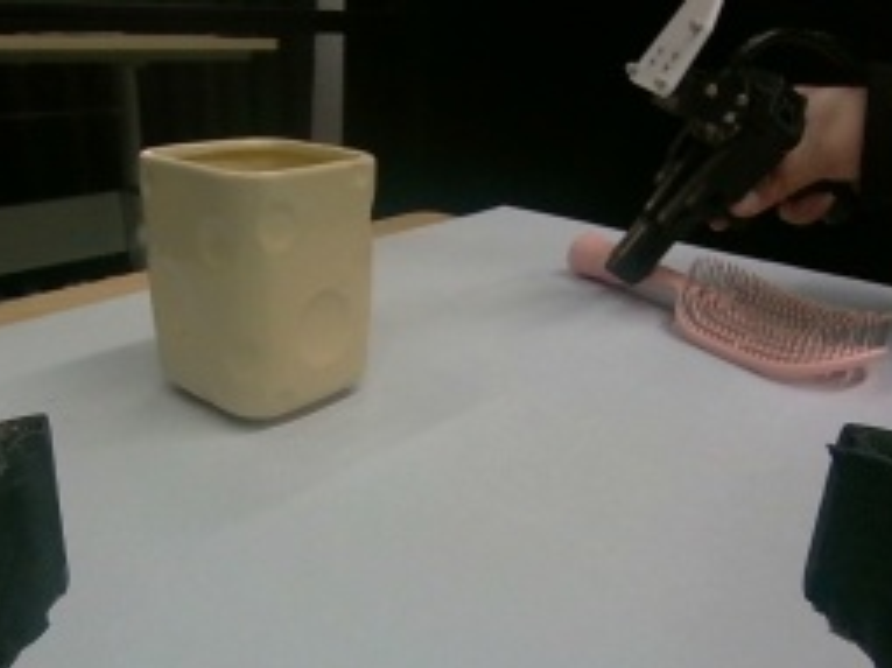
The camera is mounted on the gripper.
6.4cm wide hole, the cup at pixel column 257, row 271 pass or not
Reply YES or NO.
NO.
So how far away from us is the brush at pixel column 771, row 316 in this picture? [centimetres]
The depth is 44.7cm.
